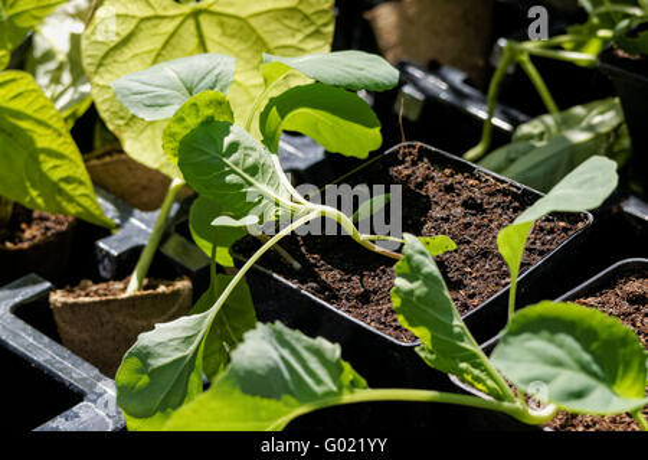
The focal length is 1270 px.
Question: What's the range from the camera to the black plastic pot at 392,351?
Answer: Roughly 38.3 cm

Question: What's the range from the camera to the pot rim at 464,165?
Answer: Roughly 44.2 cm

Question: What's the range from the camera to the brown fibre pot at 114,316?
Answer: Roughly 47.4 cm

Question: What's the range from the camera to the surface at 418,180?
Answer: Roughly 44.1 cm

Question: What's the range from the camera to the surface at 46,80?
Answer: Roughly 55.7 cm

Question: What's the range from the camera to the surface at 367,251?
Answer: Roughly 42.3 cm

